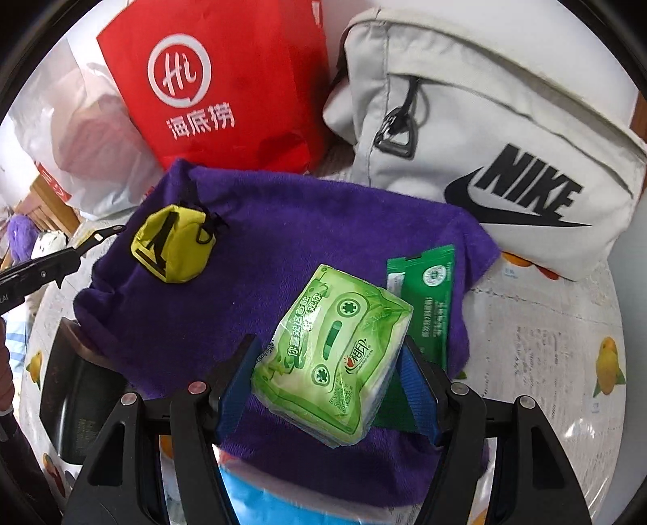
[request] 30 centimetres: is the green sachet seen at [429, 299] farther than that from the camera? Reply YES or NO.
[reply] NO
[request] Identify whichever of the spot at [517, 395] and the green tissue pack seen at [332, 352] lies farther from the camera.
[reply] the spot at [517, 395]
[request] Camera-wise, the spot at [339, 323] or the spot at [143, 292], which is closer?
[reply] the spot at [339, 323]
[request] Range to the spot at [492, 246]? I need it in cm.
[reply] ~15.6 centimetres
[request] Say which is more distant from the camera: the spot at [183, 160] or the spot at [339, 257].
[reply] the spot at [183, 160]
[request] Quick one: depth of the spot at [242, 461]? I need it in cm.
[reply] ~9.9 centimetres
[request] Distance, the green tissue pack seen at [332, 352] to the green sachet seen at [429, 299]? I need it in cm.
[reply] ~8.5 centimetres
